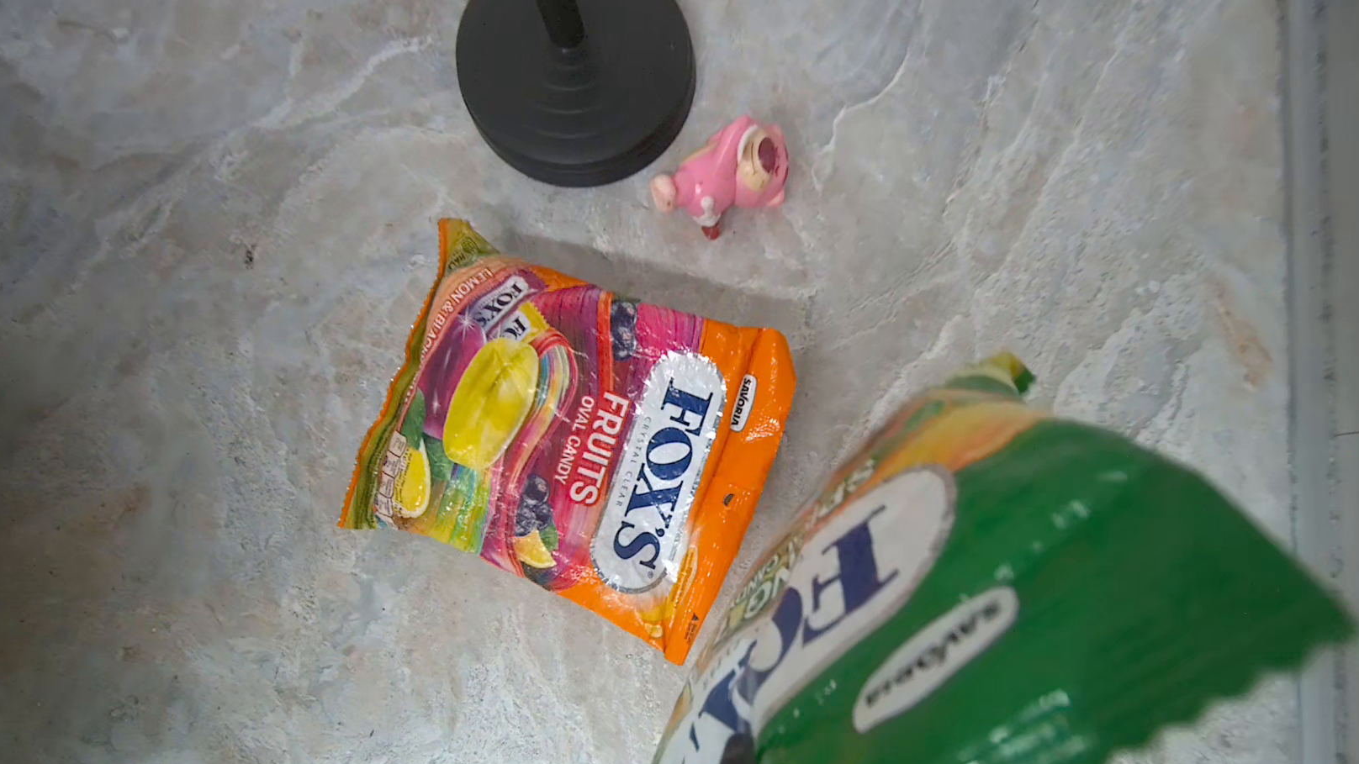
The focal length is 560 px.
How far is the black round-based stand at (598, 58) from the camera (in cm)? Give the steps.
Actual size ~ 11.7 cm
Opposite edges: (461, 15), (695, 88)
Size in pixels = sqrt((695 - 461)**2 + (88 - 15)**2) = 245 px
Depth = focal length * actual size / size in pixels = 560 * 11.7 / 245 = 26.7 cm
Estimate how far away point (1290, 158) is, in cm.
30.3
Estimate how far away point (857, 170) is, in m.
0.285
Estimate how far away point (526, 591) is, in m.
0.258
